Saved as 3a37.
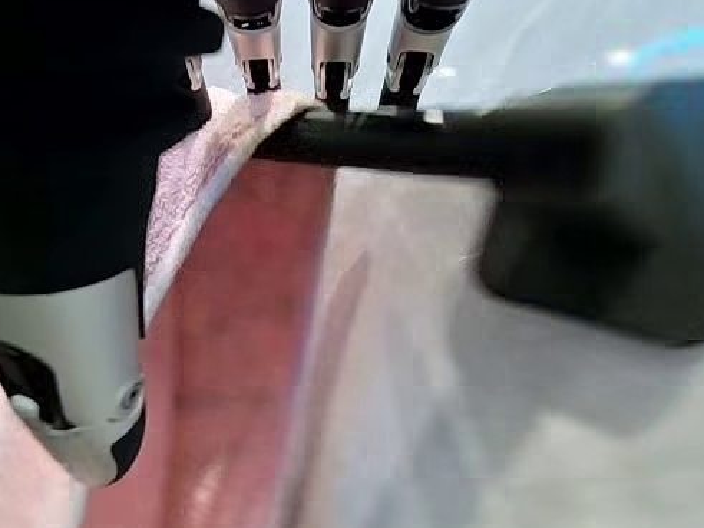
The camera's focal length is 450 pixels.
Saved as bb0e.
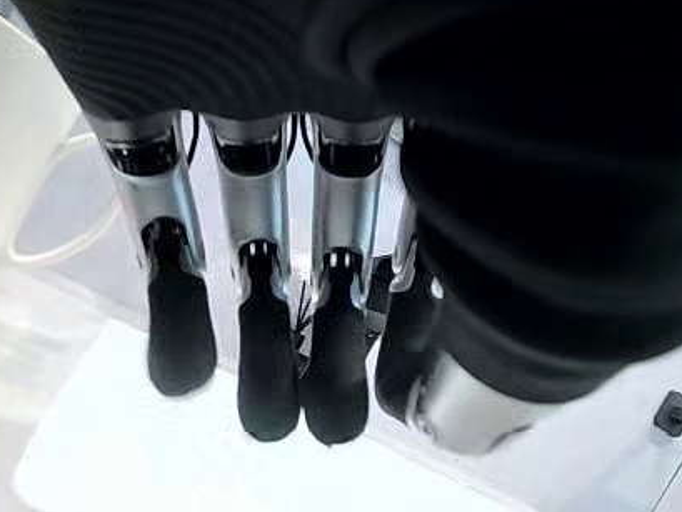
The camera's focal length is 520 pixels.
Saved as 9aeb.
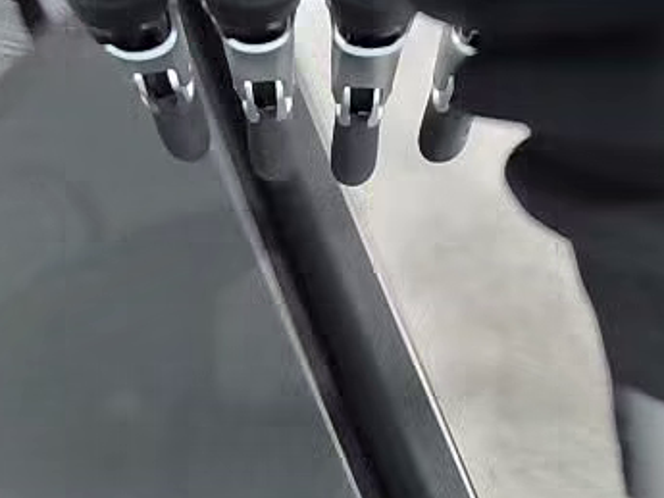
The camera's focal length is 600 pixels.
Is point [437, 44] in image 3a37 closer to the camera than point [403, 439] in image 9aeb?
yep
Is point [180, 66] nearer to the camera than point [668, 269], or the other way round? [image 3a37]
point [180, 66]
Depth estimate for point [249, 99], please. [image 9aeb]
16.1 centimetres
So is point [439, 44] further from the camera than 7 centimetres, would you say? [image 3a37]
yep
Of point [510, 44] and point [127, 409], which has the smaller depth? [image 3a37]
point [127, 409]
